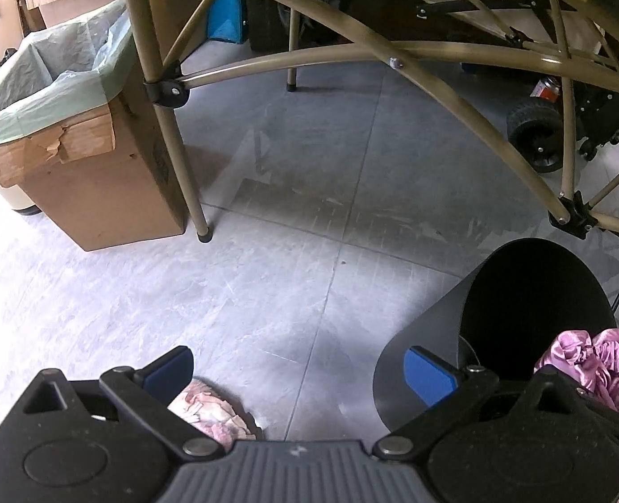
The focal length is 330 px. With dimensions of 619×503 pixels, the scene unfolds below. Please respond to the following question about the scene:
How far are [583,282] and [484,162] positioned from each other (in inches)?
19.25

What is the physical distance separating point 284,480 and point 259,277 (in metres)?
0.477

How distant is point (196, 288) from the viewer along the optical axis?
504 mm

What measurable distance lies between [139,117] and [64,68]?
243 millimetres

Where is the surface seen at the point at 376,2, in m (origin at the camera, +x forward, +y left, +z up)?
(0.943, -0.248, 0.905)

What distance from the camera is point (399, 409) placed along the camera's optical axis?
1.125 feet

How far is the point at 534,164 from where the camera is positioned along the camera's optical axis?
0.645 meters

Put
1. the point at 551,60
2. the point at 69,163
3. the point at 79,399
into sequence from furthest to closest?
the point at 69,163 → the point at 551,60 → the point at 79,399

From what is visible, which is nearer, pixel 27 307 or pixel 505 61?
pixel 505 61

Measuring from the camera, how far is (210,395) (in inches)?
16.06

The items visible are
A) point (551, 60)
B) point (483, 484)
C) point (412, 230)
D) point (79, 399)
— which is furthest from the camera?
point (412, 230)

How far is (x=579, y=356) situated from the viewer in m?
0.157

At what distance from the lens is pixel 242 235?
0.549 metres

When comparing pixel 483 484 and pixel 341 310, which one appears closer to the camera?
pixel 483 484

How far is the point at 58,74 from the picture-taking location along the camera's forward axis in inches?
14.52

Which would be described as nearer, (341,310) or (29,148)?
(29,148)

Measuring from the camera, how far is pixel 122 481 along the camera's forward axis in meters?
0.041

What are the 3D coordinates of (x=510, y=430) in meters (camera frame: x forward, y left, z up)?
(0.056, -0.045, -0.039)

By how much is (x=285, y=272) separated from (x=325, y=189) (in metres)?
0.176

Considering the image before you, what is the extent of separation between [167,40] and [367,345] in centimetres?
82.7

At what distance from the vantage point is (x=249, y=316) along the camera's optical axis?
49.1 cm

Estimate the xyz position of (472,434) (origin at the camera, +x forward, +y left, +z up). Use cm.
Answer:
(5.7, -3.5, -3.8)

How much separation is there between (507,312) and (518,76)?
3.257ft
